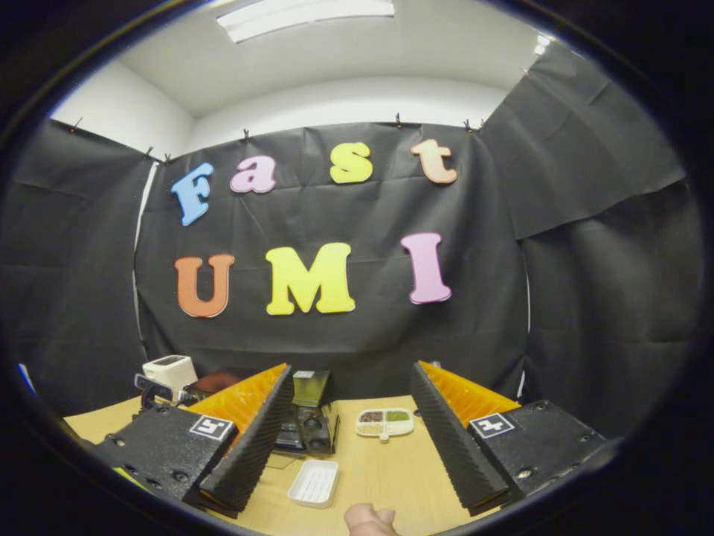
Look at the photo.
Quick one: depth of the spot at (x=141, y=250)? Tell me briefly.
Looks like 81.6cm.
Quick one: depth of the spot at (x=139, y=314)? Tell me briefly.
Looks like 79.4cm.
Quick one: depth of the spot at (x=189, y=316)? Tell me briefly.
Looks like 84.3cm.
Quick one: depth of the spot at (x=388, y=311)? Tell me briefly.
Looks like 88.9cm.
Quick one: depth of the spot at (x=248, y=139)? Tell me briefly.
Looks like 105.5cm.
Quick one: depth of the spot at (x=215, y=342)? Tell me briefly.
Looks like 84.4cm.
